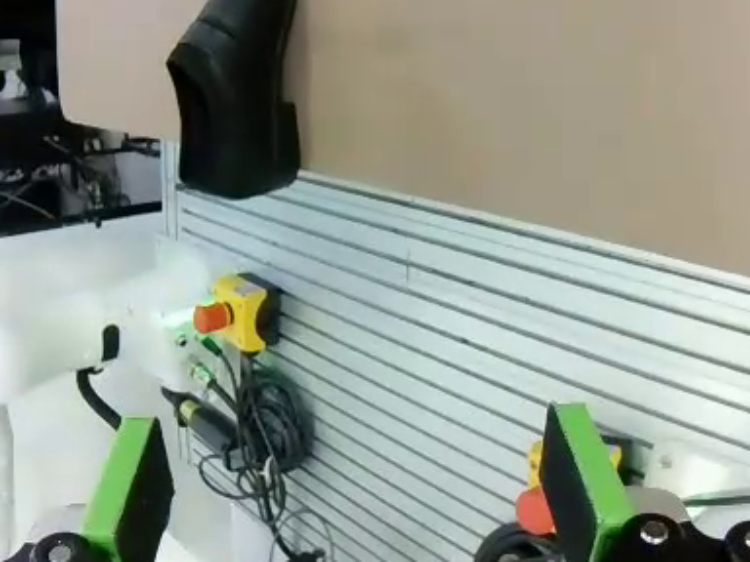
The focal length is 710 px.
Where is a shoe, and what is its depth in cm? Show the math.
Position in the image: (241, 133)
Edges: (184, 37), (287, 36)
Span in pixels = √((287 - 184)² + (37 - 36)²) = 103 px
Actual span ≈ 8.4 cm
Distance = focal length × actual span / span in pixels = 710 × 8.4 / 103 = 57.9 cm
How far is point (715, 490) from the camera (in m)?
0.487
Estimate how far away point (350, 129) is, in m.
0.547
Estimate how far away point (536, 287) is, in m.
0.602
